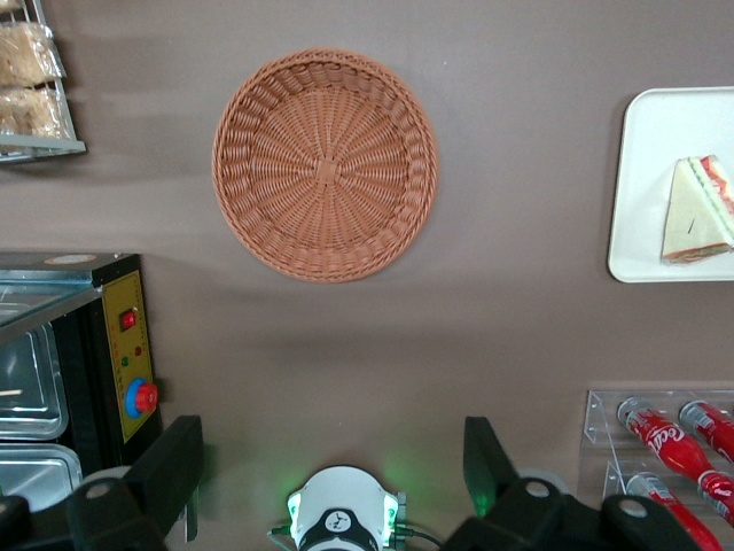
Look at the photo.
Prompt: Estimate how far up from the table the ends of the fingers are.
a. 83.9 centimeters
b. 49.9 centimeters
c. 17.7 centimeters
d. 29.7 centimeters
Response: b

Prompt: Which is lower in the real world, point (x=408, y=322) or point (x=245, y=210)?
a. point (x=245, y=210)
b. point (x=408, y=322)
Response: b

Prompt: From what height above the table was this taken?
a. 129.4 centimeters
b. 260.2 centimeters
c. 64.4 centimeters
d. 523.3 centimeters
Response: c

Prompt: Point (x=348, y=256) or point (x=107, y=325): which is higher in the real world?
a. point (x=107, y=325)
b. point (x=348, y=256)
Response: a

